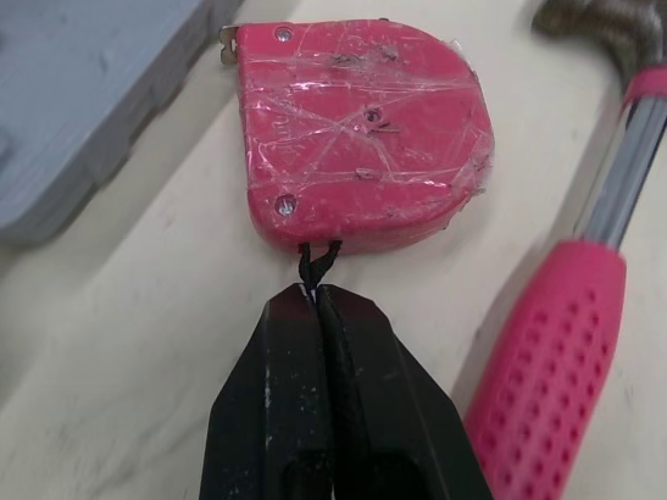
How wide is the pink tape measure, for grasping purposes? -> Around 5.5 centimetres, I'd say.
